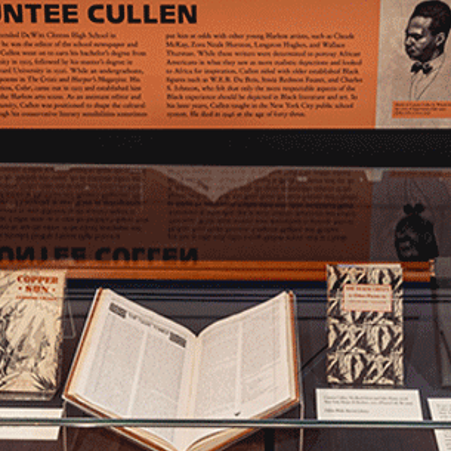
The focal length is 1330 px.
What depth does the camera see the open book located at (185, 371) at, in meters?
Approx. 2.15m
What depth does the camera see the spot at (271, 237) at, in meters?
Approx. 2.40m
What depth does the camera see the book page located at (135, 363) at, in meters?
Approx. 2.15m
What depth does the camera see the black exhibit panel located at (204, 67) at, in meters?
Approx. 2.34m
